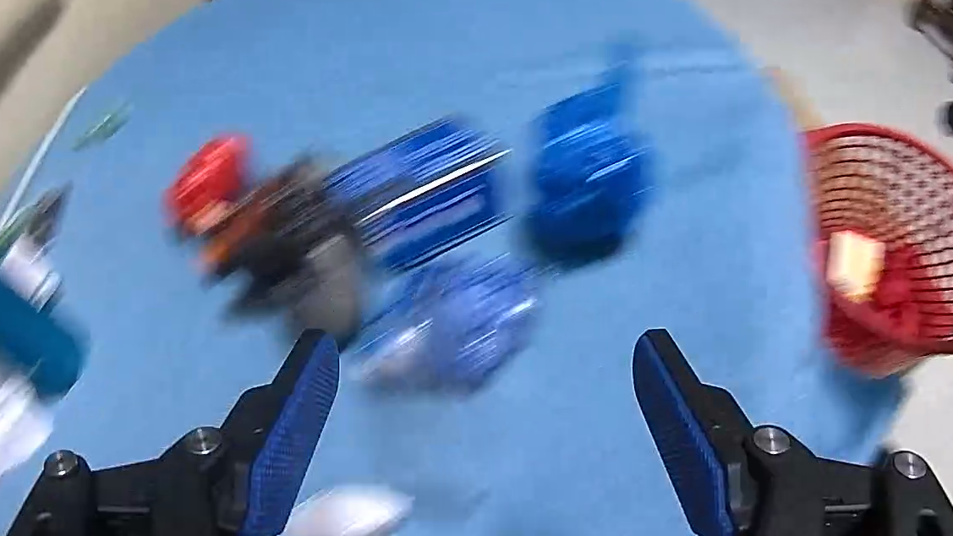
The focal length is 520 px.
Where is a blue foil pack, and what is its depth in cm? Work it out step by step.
Position in the image: (424, 193)
Edges: (357, 226), (506, 151)
Size in the image = √((506 − 357)² + (226 − 151)²) = 167 px
True size ≈ 10.3 cm
Depth = focal length × true size ÷ size in the image = 520 × 10.3 ÷ 167 = 32.1 cm
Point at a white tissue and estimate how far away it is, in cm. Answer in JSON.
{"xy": [335, 533], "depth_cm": 20.7}
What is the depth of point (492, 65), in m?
0.465
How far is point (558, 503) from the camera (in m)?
0.222
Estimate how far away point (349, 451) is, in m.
0.254
